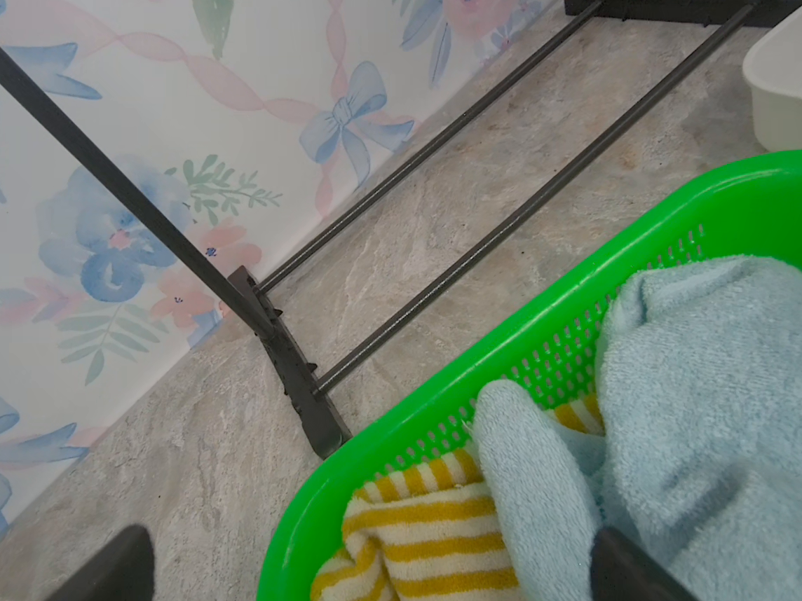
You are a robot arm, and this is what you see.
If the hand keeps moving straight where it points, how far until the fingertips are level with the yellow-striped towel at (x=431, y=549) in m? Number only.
0.088
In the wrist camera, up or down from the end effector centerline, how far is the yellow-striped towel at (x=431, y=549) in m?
down: 0.128
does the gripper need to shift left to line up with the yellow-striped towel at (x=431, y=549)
no
